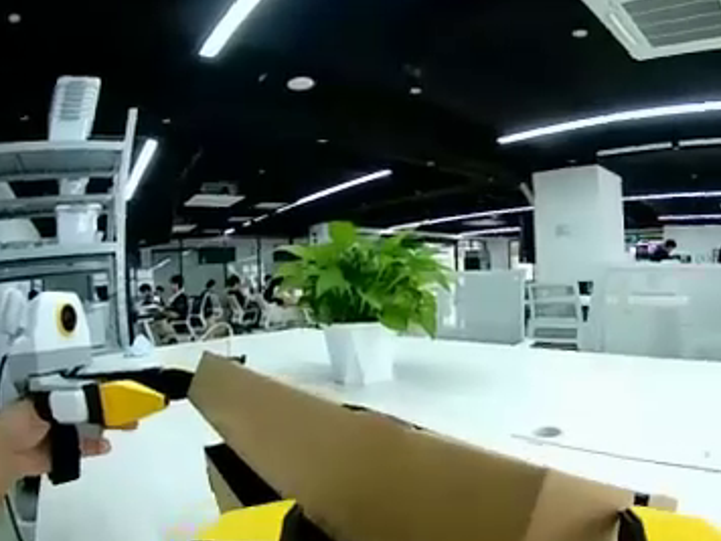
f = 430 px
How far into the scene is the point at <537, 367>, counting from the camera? Roughly 89 centimeters.
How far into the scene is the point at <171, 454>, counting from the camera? Roughly 50 centimeters.
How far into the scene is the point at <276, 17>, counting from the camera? Roughly 251 centimeters.
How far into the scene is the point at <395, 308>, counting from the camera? Roughly 83 centimeters.
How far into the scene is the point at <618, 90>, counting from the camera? Roughly 300 centimeters.
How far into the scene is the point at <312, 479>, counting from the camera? Roughly 9 centimeters.
